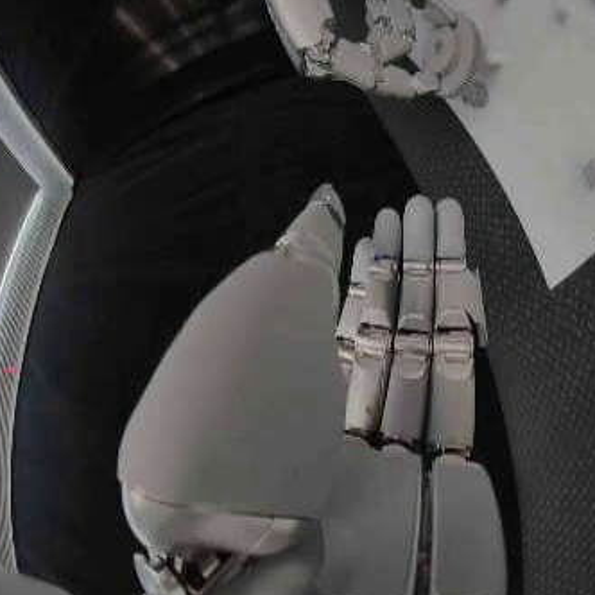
<question>What's the depth to the surface at [140, 226]?</question>
<answer>94.9 centimeters.</answer>
<question>Depth-wise, the surface at [276, 180] or the surface at [112, 104]: which comes first?</question>
<answer>The surface at [276, 180].</answer>
<question>Which sits further from the lens, the surface at [104, 336] or the surface at [104, 137]?</question>
<answer>The surface at [104, 137].</answer>
<question>Depth to the surface at [264, 67], please.</question>
<answer>130.7 centimeters.</answer>
<question>Depth reading at the surface at [502, 189]?</question>
<answer>17.2 centimeters.</answer>
<question>Can you estimate how far the surface at [104, 137] is from the surface at [140, 226]?</question>
<answer>98.0 centimeters.</answer>
